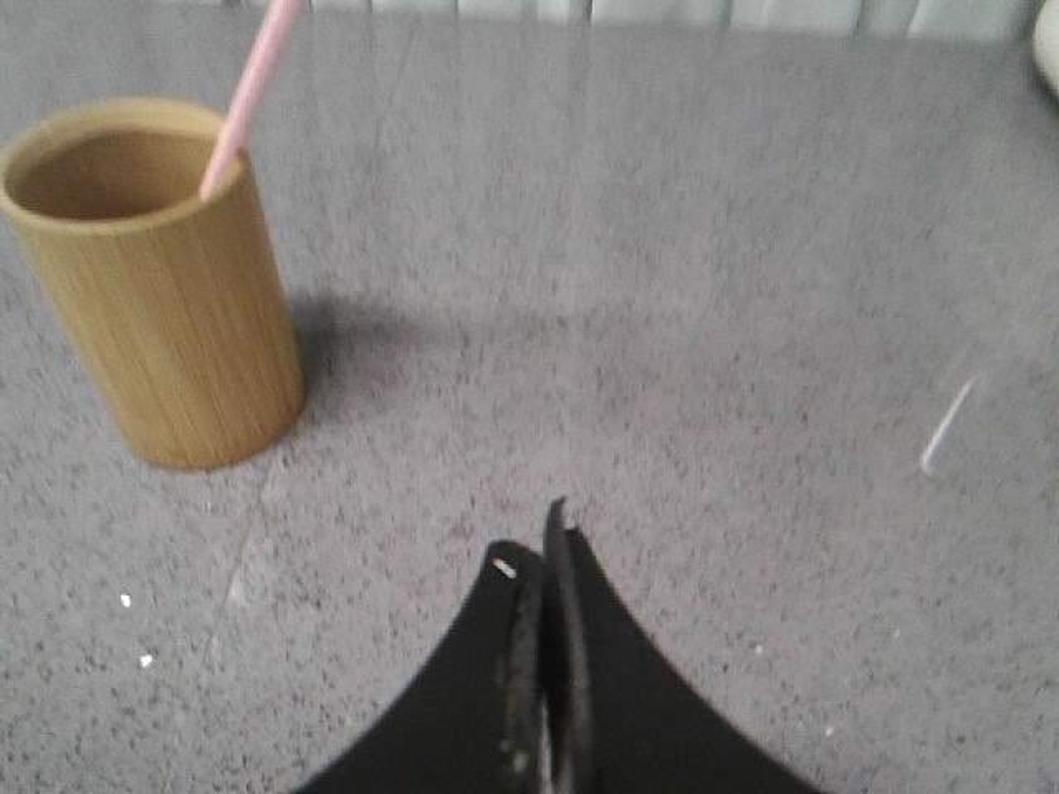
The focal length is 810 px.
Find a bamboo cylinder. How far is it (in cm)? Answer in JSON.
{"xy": [159, 277], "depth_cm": 27.1}
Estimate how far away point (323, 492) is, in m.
0.345
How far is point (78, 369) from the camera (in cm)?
38.8
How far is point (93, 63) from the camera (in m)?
0.583
